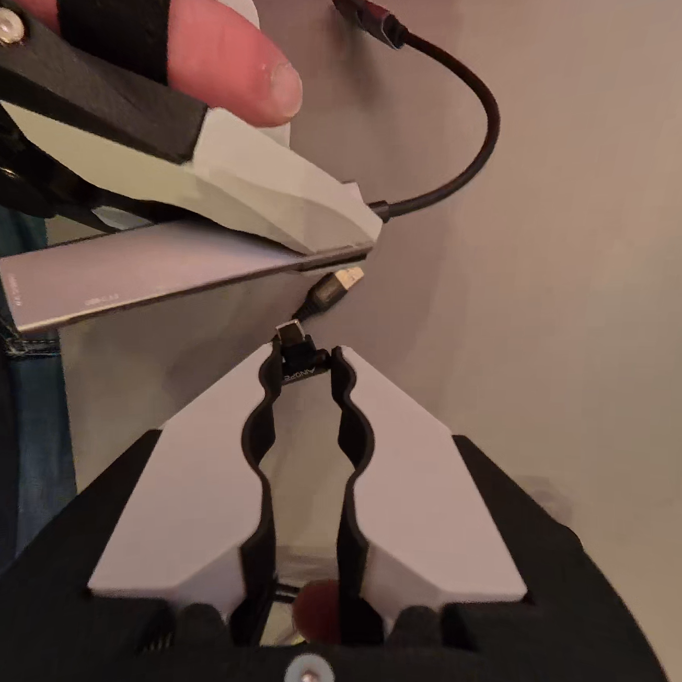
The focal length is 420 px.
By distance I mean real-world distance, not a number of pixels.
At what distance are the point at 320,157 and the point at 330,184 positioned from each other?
0.136 m

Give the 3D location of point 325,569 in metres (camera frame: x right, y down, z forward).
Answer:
(-0.010, 0.129, 0.220)

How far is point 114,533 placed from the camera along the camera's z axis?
0.064 metres

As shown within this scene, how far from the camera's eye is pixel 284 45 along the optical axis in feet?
0.802

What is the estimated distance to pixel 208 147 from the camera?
98 mm

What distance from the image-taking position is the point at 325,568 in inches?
8.67

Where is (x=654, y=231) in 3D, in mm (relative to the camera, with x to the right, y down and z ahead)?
(145, -49, 221)

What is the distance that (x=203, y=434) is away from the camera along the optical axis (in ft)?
0.292

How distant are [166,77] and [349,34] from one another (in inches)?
6.97

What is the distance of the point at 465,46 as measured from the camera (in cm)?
23.6

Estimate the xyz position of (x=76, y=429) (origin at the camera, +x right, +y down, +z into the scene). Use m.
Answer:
(-0.163, 0.055, 0.239)

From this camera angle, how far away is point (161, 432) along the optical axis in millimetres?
89

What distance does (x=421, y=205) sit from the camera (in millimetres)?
149

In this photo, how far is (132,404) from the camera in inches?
9.35
